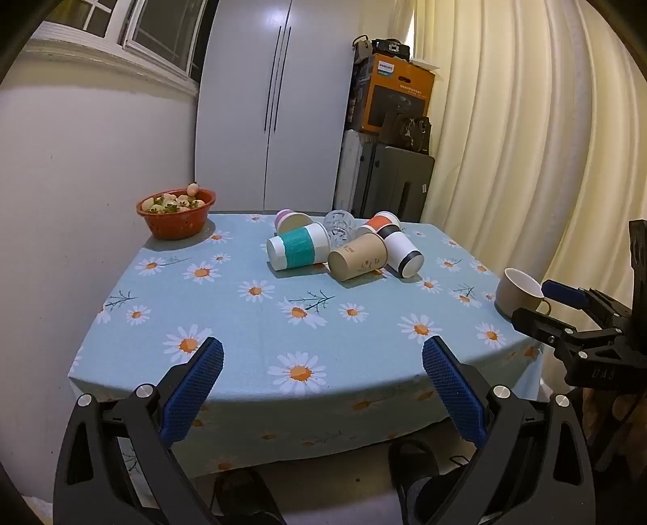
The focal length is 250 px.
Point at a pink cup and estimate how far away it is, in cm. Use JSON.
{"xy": [292, 220], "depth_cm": 45.3}
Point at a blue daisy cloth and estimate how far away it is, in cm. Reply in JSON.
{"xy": [283, 323], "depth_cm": 31.1}
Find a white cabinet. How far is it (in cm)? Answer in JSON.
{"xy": [275, 101], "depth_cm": 132.7}
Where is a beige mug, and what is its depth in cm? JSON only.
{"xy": [520, 295], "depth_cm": 33.5}
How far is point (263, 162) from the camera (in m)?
1.536
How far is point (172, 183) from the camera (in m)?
1.132
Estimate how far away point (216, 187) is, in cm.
154.5
